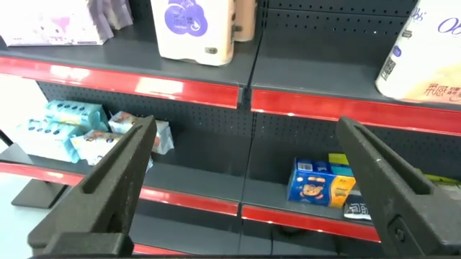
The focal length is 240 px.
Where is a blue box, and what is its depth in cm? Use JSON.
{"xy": [320, 183], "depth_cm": 61.9}
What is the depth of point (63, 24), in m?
0.481
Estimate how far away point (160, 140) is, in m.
0.753
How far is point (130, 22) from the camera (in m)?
0.618
